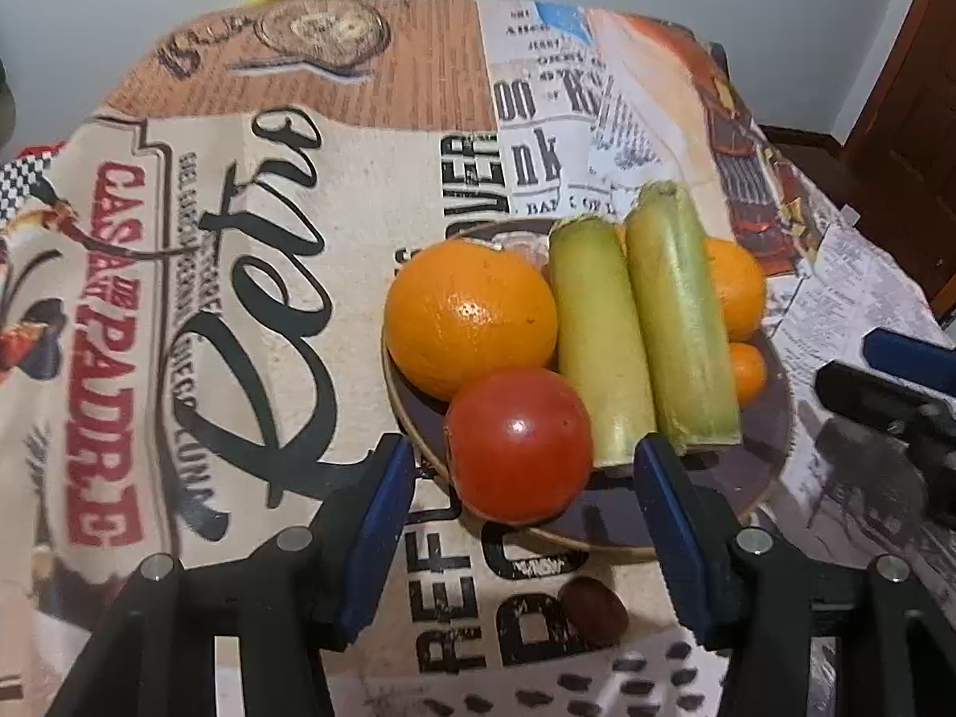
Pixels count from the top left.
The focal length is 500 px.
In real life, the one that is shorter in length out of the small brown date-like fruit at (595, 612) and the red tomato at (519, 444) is the small brown date-like fruit.
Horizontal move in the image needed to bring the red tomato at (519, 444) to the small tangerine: right.
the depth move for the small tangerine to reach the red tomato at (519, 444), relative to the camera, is closer
